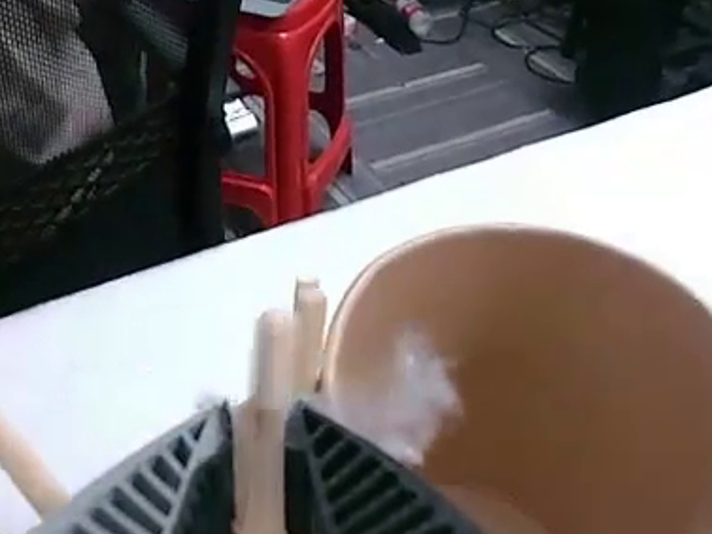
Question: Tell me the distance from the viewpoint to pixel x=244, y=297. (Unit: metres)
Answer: 0.417 m

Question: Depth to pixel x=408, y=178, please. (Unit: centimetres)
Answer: 166.3 cm

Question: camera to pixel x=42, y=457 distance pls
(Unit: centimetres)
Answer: 34.1 cm

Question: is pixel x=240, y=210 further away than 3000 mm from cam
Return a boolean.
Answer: false

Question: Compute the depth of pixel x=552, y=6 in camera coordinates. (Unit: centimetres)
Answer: 222.3 cm

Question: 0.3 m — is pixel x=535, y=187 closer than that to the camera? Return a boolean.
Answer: false

